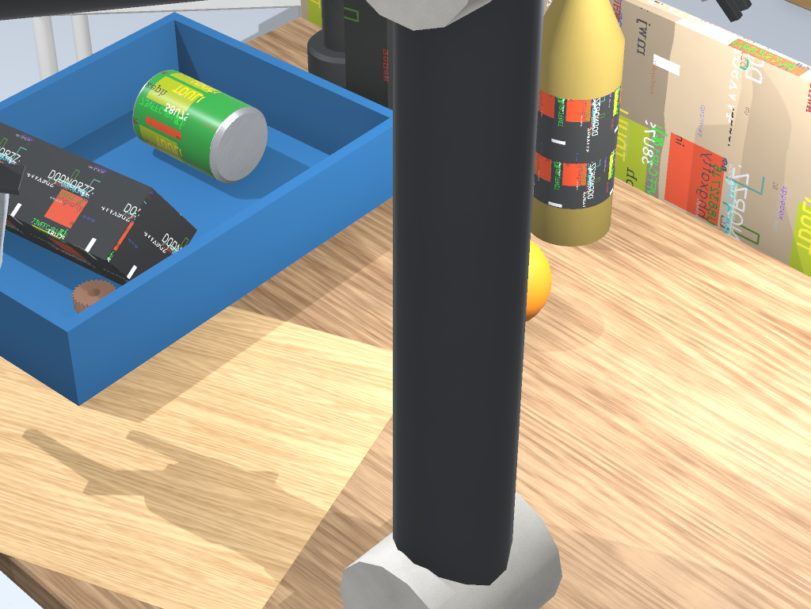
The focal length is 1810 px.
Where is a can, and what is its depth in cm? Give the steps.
Location: (199, 126)
Edges: (138, 94), (262, 156)
Span in the image = sqrt((262 - 138)^2 + (156 - 94)^2) = 139 px
Physical span ≈ 12.7 cm
Distance = focal length * physical span / span in the image = 1810 * 12.7 / 139 = 165.4 cm
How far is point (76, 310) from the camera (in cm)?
151.2
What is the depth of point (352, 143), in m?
1.582
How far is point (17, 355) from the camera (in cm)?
145.1
